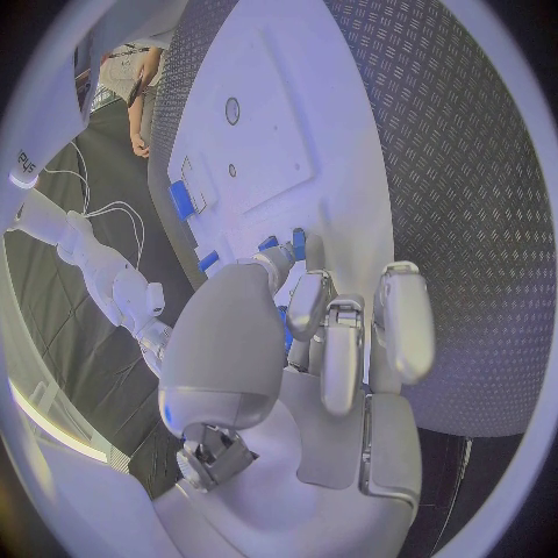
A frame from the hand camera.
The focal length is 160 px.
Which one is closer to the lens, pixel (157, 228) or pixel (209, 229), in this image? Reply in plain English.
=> It's pixel (209, 229).
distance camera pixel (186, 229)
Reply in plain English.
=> It's 36.8 cm away.
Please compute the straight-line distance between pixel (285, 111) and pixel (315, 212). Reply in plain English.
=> Just about 6.7 cm.
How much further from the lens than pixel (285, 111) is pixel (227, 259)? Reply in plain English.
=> 16.3 cm, approximately.
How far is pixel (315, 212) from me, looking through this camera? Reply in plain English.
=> About 11.7 cm.
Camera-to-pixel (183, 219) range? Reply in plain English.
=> 24.9 cm from the camera.
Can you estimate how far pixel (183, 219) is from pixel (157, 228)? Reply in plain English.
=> Straight line: 89.3 cm.
